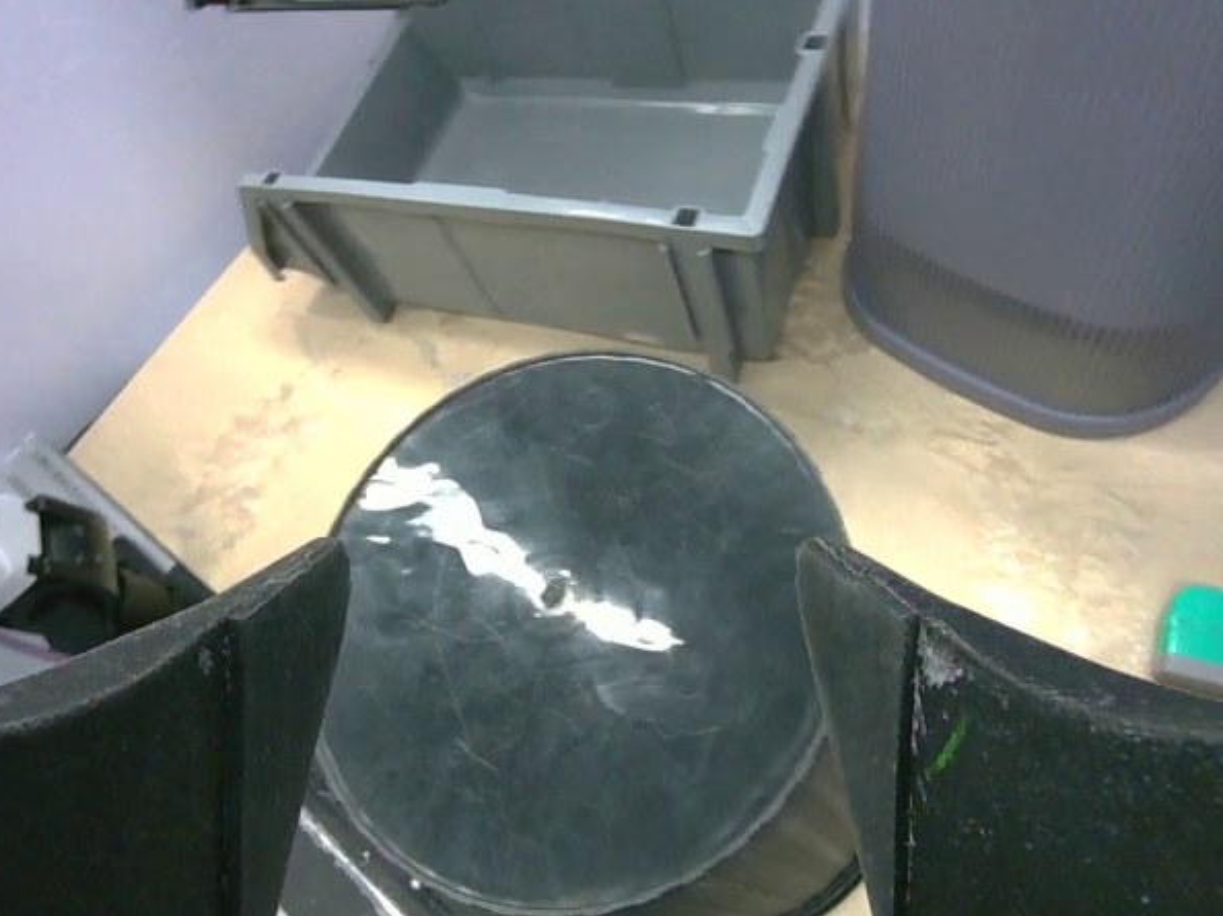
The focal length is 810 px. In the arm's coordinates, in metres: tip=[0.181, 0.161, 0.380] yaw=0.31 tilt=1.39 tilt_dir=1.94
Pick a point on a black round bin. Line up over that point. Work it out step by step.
Black round bin: at (575, 731)
Spot straight below the gripper: (681, 676)
Offset right in the image ~ -0.031 m
Offset up in the image ~ -0.014 m
Image right, in the arm's axes = (cos(yaw), sin(yaw)) = (cos(0.31), sin(0.31)) = (0.952, 0.305)
Image up, in the arm's axes = (-sin(yaw), cos(yaw)) = (-0.305, 0.952)
Move = offset right * image right + offset up * image up = -0.031 * (0.952, 0.305) + (-0.014) * (-0.305, 0.952) = (-0.025, -0.023) m
Target = tip + move = (0.181, 0.161) + (-0.025, -0.023) = (0.156, 0.138) m
Length of the move = sqrt((-0.025)**2 + (-0.023)**2) = 0.034 m
Lined up before moving (within 0.02 m)? 0.034 >= 0.02, so no
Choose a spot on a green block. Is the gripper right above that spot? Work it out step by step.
Green block: at (1189, 661)
Spot straight below the gripper: (681, 676)
Offset right in the image ~ 0.218 m
Offset up in the image ~ 0.047 m
Image right, in the arm's axes = (cos(yaw), sin(yaw)) = (cos(0.31), sin(0.31)) = (0.952, 0.305)
Image up, in the arm's axes = (-sin(yaw), cos(yaw)) = (-0.305, 0.952)
Move = offset right * image right + offset up * image up = 0.218 * (0.952, 0.305) + 0.047 * (-0.305, 0.952) = (0.193, 0.111) m
Target = tip + move = (0.181, 0.161) + (0.193, 0.111) = (0.374, 0.272) m
Length of the move = sqrt(0.193**2 + 0.111**2) = 0.223 m
Lined up (within 0.02 m)? 0.223 >= 0.02, so no
